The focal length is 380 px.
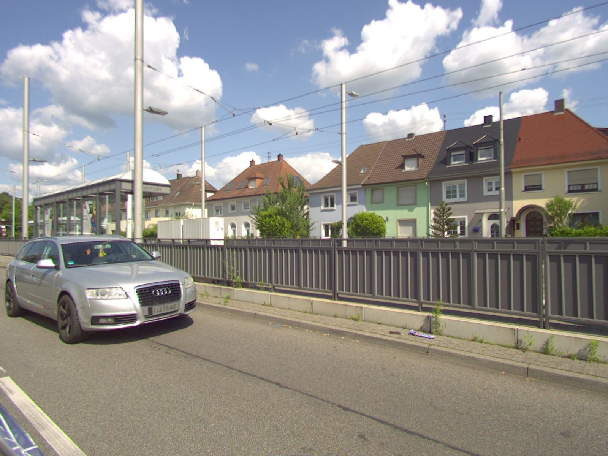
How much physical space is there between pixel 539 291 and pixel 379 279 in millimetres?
1961

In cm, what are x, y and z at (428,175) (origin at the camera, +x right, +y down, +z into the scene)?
(1043, -428, 3179)

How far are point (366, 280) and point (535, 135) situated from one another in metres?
30.4

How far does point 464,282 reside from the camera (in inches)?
185

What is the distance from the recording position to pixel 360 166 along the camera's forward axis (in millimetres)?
38917

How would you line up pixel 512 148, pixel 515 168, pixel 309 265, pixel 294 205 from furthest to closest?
1. pixel 294 205
2. pixel 512 148
3. pixel 515 168
4. pixel 309 265

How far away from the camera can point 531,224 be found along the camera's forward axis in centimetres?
2765

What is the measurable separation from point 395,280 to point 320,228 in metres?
33.6

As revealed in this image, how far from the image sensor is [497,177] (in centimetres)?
2877

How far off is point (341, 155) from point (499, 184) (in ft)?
60.5

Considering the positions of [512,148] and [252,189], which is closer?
[512,148]

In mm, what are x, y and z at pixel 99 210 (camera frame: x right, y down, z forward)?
(-6739, -568, 12396)

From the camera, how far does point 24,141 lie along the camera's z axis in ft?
60.7

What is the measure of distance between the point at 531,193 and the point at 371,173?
552 inches

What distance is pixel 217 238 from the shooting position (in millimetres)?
8473

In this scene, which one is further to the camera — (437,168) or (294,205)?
(294,205)

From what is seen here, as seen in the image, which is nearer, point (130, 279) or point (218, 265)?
point (130, 279)

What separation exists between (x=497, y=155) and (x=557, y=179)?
4700 mm

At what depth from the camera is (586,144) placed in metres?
26.4

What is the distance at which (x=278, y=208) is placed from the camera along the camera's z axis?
121 ft

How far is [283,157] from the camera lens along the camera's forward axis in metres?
49.6

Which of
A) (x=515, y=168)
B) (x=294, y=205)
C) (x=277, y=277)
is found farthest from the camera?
(x=294, y=205)

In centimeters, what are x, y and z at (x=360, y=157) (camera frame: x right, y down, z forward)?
(598, -734, 4040)
